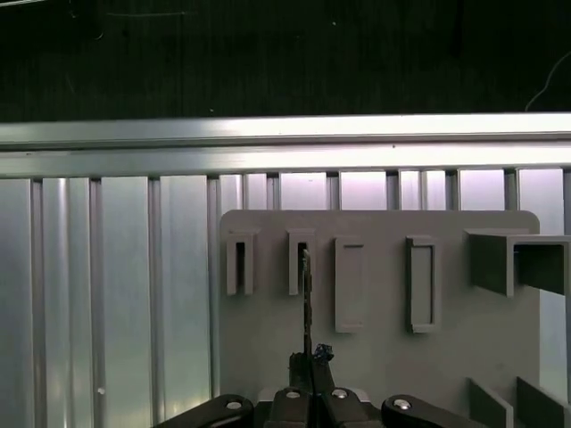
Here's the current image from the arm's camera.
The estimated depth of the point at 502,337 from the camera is 227 mm.
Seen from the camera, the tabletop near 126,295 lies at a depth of 232 mm.
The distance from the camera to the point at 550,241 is 190 mm.
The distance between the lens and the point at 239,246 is 211 mm.
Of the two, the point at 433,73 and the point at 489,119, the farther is the point at 433,73.
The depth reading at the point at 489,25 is 1043 mm.
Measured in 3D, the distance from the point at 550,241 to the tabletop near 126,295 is 256 mm.
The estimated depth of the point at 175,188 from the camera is 233 mm.
